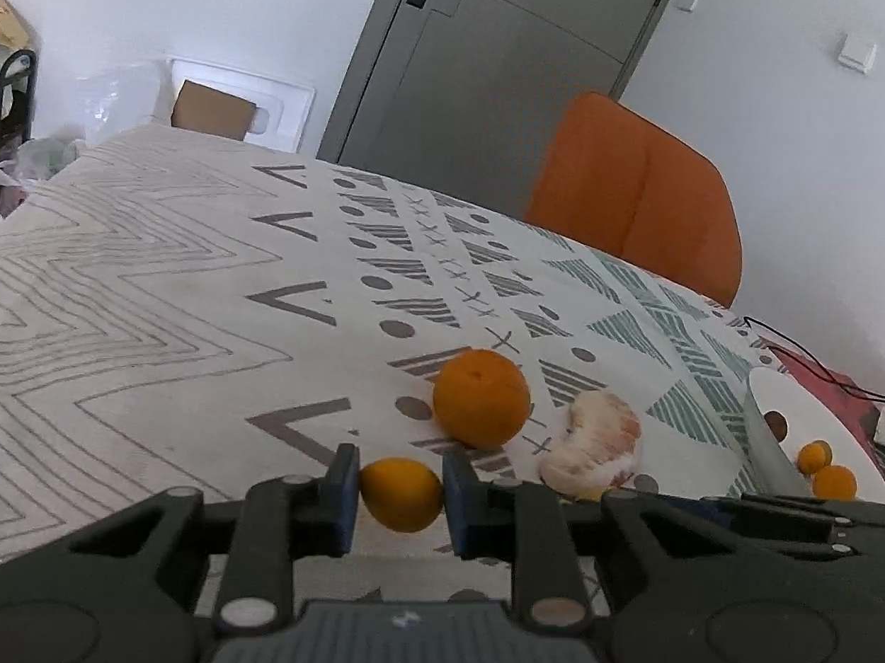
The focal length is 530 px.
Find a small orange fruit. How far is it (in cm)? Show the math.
Location: (481, 399)
Edges: (437, 375), (524, 421)
Apparent size = √((524 − 437)² + (421 − 375)²) = 98 px
True size ≈ 4.2 cm
Distance = focal length × true size ÷ apparent size = 530 × 4.2 ÷ 98 = 22.7 cm
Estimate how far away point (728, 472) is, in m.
0.288
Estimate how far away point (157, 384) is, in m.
0.185
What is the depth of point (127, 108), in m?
1.220
